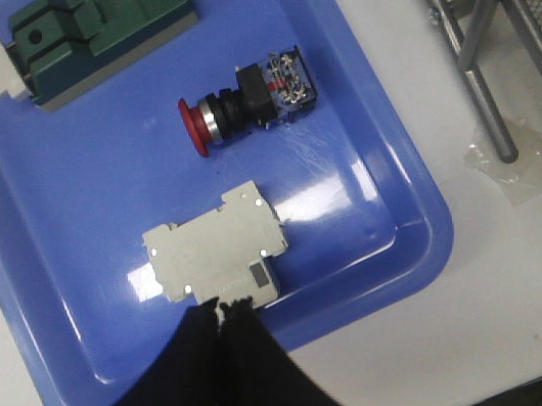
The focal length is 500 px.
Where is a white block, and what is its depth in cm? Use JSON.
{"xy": [214, 249], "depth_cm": 28.6}
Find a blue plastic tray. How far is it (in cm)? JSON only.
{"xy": [73, 215], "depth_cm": 34.0}
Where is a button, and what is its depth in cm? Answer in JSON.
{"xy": [247, 100], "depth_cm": 28.5}
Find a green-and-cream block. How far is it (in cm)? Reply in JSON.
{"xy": [83, 40], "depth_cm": 30.1}
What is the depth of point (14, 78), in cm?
30.7
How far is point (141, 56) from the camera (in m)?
0.329
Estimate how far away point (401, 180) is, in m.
0.282
